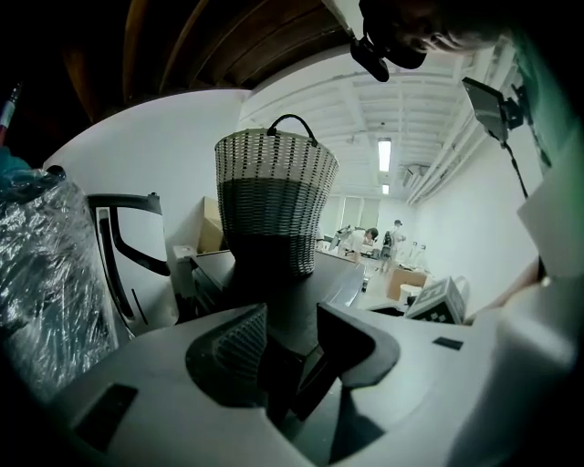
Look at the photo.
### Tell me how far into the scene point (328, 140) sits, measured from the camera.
Depth: 7.8 ft.

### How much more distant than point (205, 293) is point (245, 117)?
Close to 4.1 ft.

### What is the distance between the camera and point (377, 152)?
About 7.1 ft.

